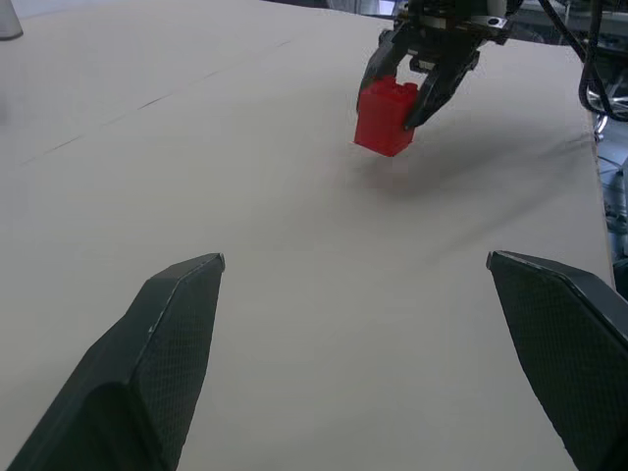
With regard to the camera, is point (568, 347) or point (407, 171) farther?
point (407, 171)

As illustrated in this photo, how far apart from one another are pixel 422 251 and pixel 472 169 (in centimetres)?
11.4

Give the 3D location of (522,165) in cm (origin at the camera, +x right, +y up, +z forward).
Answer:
(17.0, 5.9, 31.2)

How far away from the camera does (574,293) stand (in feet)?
0.23

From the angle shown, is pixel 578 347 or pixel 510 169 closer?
pixel 578 347

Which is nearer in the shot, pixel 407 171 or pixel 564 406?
pixel 564 406

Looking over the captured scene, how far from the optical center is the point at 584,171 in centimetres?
31.4

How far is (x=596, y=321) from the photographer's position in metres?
0.07

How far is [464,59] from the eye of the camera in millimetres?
269

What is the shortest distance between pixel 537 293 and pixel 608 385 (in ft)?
0.07

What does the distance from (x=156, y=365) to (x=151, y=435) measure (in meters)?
0.01

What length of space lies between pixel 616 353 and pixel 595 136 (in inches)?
15.54

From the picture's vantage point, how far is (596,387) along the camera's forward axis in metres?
0.06

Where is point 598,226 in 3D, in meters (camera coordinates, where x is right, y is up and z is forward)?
(0.191, 0.007, 0.257)

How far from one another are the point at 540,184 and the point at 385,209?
13.1 centimetres

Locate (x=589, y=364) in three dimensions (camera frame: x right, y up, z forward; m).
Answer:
(0.047, -0.022, 0.066)

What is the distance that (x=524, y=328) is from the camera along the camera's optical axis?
8.6cm

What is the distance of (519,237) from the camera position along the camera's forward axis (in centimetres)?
24.3

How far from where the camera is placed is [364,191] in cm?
27.2

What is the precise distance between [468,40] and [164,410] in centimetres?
29.7

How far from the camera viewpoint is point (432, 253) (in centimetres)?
22.6
